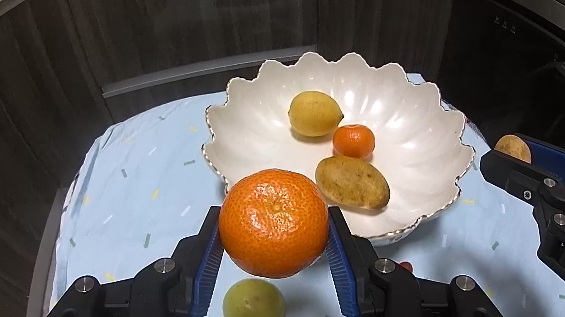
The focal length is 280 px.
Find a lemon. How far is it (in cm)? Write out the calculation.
Location: (313, 113)
Opposite edges: (300, 134), (327, 94)
Size in pixels = sqrt((327 - 300)^2 + (134 - 94)^2) = 48 px
Real size ≈ 5.6 cm
Depth = focal length * real size / size in pixels = 280 * 5.6 / 48 = 32.7 cm
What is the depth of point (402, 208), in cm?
24.8
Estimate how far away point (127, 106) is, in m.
0.69
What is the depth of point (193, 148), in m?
0.35
